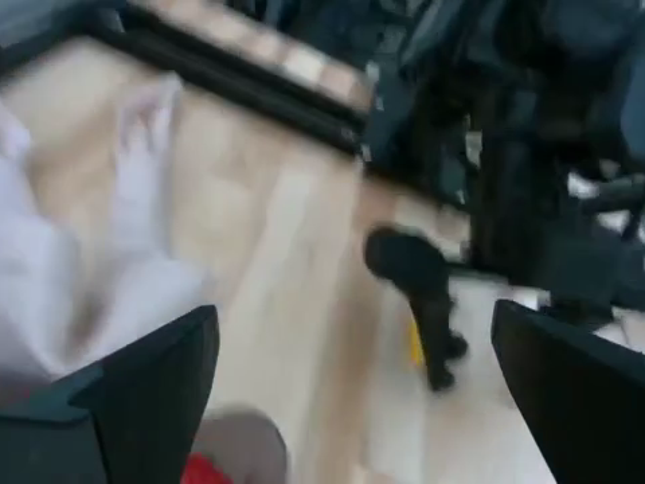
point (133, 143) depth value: 319 millimeters
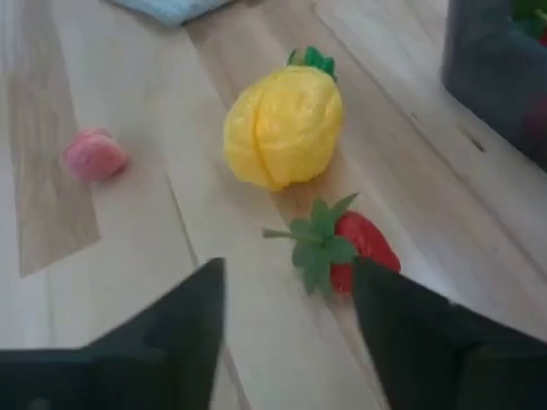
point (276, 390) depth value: 141 millimeters
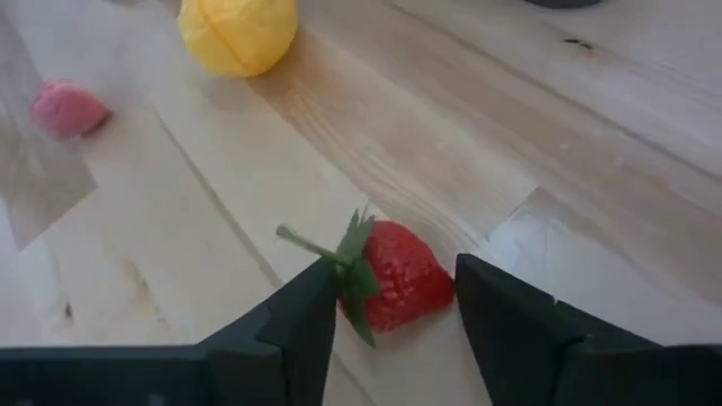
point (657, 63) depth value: 132 millimeters
